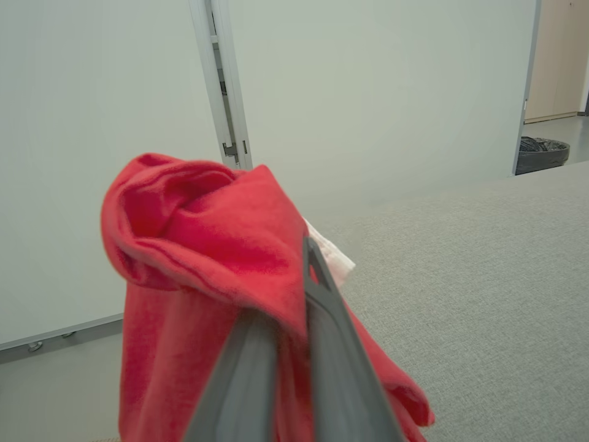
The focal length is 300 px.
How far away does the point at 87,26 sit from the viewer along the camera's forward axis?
619 mm

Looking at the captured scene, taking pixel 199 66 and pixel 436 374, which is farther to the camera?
pixel 199 66

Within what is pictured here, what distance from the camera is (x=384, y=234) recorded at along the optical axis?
0.503 meters

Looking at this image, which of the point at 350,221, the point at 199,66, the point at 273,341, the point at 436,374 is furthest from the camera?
the point at 199,66

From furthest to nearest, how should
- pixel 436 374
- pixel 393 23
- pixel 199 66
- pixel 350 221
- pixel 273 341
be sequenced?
pixel 393 23 → pixel 199 66 → pixel 350 221 → pixel 436 374 → pixel 273 341

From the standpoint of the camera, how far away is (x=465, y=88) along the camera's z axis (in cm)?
95.1

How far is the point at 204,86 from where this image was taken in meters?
0.734

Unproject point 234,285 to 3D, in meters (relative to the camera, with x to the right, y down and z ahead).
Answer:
(-0.015, 0.016, 0.074)

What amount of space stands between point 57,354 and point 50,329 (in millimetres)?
86

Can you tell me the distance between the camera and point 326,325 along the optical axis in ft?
0.237

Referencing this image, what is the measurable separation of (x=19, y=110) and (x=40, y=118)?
0.044 meters

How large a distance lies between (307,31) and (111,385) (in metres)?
1.022

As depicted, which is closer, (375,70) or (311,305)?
(311,305)

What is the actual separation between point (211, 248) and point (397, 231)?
463 millimetres

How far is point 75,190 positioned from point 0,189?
164mm

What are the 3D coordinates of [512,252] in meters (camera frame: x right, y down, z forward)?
(0.295, 0.042, 0.414)

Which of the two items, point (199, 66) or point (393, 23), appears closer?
point (199, 66)

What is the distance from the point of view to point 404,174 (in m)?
0.991

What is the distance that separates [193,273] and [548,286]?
422 millimetres

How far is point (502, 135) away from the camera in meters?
1.060

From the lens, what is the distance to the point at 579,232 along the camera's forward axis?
434 millimetres

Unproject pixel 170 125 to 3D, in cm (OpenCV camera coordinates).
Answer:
(-31.3, -24.0, 73.9)

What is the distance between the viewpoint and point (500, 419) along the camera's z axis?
23.1 centimetres
